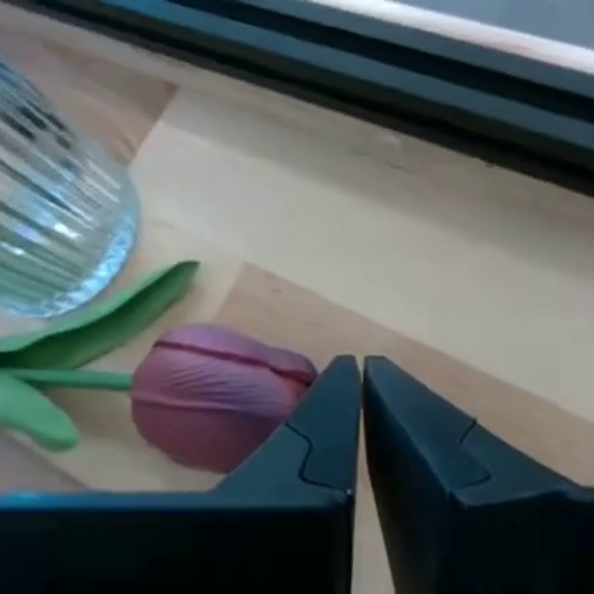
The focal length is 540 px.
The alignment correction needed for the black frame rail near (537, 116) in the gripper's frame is 4.2cm right and 5.0cm up.
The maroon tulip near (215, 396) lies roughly 3.5cm from the fingertips.
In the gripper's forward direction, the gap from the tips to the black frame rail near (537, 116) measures 3.8cm.
